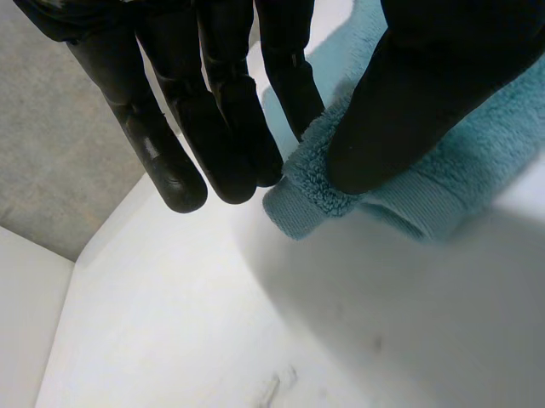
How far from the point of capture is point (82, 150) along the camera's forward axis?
1.948ft

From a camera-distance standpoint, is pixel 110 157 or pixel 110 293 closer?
pixel 110 293

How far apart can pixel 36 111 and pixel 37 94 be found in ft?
0.091

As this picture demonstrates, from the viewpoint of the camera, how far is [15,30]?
19.90 inches

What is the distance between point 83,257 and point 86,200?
0.352 feet

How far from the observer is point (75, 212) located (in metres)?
0.624

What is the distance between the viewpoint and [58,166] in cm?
58.8

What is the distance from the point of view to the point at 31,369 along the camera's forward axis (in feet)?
1.280

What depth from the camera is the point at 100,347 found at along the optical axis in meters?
0.322

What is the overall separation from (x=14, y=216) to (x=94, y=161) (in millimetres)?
168

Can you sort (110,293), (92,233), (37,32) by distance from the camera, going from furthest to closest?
(92,233) > (37,32) > (110,293)

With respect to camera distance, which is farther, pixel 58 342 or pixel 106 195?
pixel 106 195

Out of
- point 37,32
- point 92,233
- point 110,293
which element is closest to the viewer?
point 110,293

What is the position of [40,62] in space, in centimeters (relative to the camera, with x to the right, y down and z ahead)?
(-37.2, -23.1, 52.9)

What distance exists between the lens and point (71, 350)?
37.2 cm

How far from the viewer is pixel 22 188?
578mm

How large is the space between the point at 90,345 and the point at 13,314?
0.600ft

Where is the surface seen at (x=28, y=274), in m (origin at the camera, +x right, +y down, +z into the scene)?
(-0.385, 0.106, 0.522)

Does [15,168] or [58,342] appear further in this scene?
[15,168]

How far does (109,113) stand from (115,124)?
2.1cm

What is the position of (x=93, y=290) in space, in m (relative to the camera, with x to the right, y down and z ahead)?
(-0.242, 0.112, 0.446)

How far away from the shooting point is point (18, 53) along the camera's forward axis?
51.5cm

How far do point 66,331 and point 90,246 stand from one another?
0.701ft
